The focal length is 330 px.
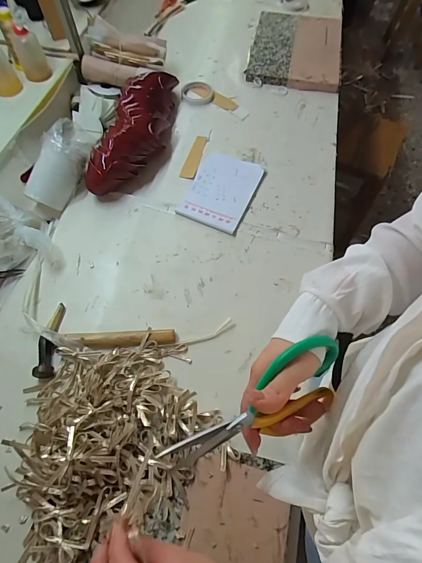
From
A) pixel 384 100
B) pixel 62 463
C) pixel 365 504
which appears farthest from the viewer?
pixel 384 100

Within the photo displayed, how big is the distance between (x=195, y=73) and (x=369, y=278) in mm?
1140

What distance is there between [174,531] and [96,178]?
2.194 ft

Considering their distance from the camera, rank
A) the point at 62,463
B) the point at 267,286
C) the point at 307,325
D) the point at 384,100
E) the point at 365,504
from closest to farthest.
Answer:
the point at 365,504 → the point at 307,325 → the point at 62,463 → the point at 267,286 → the point at 384,100

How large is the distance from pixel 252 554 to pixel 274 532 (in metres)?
0.042

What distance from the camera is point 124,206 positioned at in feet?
2.514

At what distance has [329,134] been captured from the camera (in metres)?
0.874

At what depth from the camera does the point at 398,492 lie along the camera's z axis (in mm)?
210

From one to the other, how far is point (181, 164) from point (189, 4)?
96.5 centimetres

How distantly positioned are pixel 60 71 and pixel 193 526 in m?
1.125

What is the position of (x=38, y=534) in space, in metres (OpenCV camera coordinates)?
(-0.246, 0.361, 0.465)

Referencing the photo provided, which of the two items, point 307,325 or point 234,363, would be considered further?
point 234,363

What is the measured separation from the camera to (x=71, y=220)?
737mm

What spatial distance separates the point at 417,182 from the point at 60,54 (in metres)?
1.805

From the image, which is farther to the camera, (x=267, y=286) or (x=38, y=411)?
(x=267, y=286)

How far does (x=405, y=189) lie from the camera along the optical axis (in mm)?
1780

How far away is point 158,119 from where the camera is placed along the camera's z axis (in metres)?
0.811

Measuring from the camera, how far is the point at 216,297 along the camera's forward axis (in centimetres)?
66.4

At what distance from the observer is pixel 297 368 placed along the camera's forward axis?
0.290 meters

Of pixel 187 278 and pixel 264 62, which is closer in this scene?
pixel 187 278

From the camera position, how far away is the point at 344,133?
118.6 cm

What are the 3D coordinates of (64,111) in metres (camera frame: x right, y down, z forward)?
(-0.412, -0.477, 0.917)

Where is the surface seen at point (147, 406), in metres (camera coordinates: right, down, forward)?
(-0.104, 0.204, 0.534)
